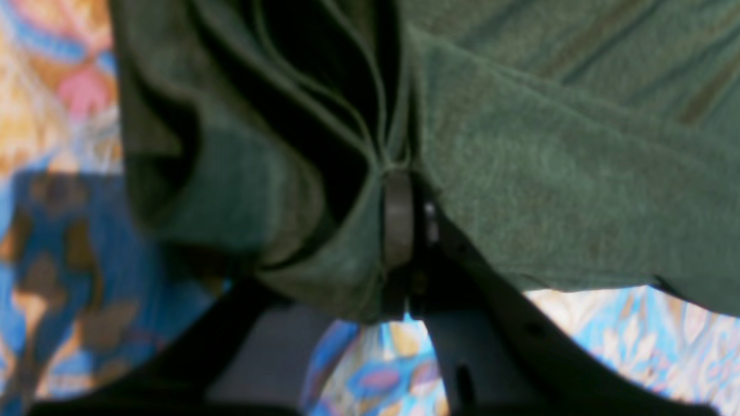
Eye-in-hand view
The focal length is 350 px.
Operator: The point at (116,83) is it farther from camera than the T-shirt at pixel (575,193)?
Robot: no
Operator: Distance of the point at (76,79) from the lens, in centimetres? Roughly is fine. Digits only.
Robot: 9
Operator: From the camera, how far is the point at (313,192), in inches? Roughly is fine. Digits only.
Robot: 4
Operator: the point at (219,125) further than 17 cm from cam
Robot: no
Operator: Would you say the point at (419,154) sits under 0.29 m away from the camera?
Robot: yes
